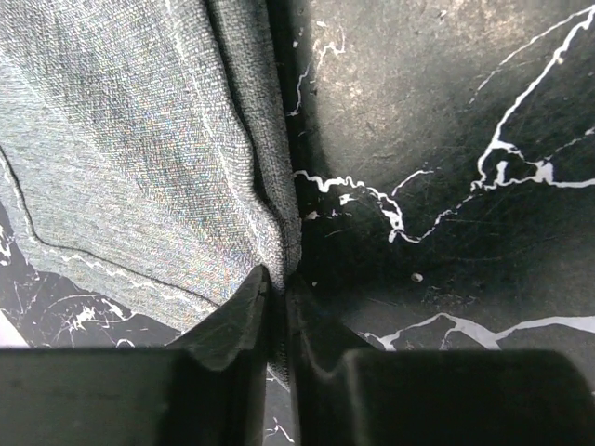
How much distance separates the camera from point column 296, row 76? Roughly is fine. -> 111 mm
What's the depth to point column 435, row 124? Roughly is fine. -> 98 mm
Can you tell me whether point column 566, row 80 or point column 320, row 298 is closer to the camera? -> Point column 566, row 80
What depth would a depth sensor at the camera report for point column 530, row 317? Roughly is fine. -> 107 mm
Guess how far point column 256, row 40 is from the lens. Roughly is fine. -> 106 mm
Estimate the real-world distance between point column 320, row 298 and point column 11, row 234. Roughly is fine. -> 280 mm
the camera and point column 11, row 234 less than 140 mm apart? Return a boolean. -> False
